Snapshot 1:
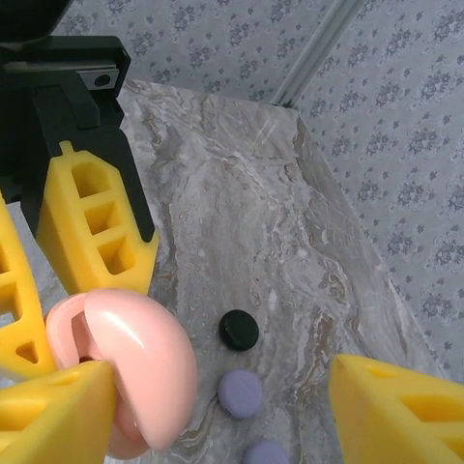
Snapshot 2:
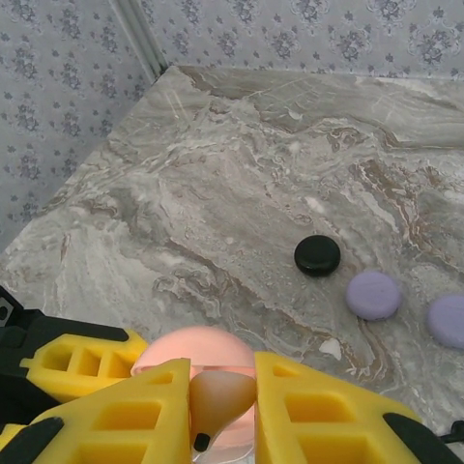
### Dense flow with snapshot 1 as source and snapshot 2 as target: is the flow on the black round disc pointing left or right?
right

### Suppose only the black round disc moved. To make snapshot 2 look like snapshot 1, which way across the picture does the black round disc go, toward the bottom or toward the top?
toward the bottom

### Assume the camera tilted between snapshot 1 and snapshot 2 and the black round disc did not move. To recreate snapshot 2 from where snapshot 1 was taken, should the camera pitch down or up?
down

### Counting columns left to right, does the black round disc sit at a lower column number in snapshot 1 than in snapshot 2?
yes

